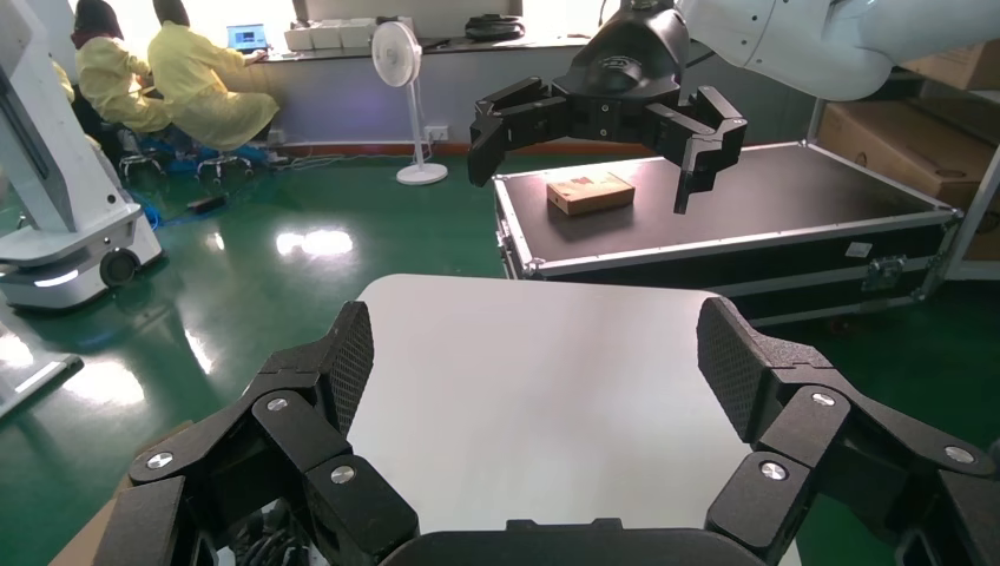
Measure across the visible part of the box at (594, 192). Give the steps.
Real size ≈ 27.9 cm
Endpoints: (550, 201), (631, 185)
Size in pixels = √((631 − 550)² + (201 − 185)²) = 83 px
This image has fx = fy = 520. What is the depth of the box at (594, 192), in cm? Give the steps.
Distance from the camera = focal length × real size ÷ size in pixels = 520 × 27.9 ÷ 83 = 174.8 cm
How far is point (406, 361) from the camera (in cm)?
67.9
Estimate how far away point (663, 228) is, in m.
1.57
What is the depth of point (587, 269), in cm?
141.9
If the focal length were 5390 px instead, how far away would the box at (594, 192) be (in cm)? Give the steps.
Distance from the camera = focal length × real size ÷ size in pixels = 5390 × 27.9 ÷ 83 = 1811.8 cm
